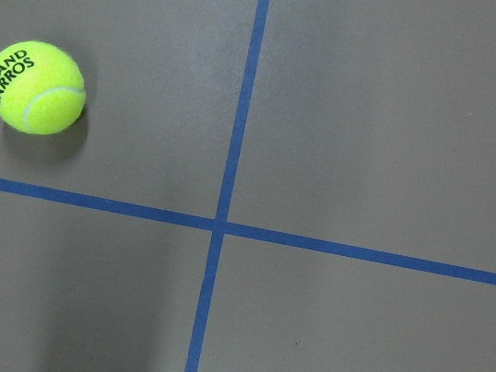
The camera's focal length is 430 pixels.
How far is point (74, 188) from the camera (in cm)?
35.4
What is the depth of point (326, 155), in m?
0.369
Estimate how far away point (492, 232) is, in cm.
37.1
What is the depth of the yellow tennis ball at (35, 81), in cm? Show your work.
Real size ≈ 6.5 cm
Edge pixels: (35, 41), (35, 133)
Size in pixels = 133 − 41 = 92 px
Depth = focal length × real size / size in pixels = 430 × 6.5 / 92 = 30.4 cm
